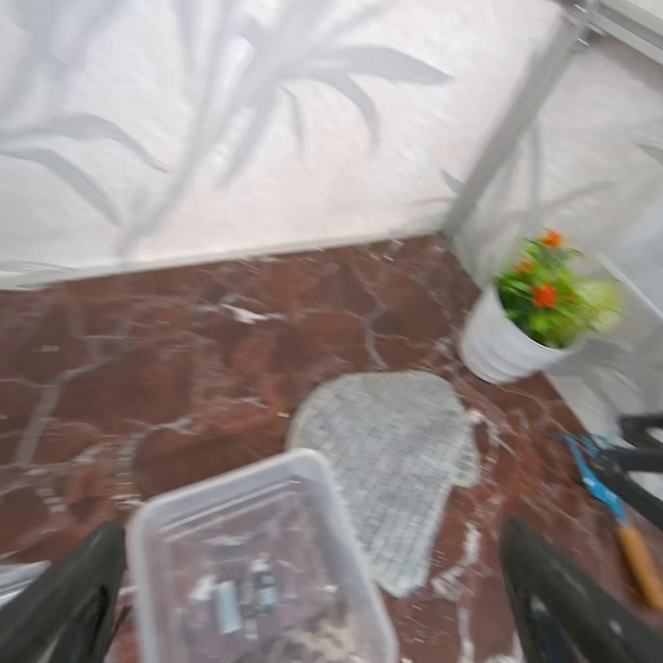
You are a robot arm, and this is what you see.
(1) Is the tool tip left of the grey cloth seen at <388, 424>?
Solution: Yes
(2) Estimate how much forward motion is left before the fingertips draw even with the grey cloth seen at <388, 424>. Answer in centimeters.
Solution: ~30.1 cm
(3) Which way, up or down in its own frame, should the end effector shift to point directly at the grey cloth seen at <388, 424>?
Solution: Down
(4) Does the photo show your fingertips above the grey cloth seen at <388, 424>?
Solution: No
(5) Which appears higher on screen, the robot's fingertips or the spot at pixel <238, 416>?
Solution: The spot at pixel <238, 416>
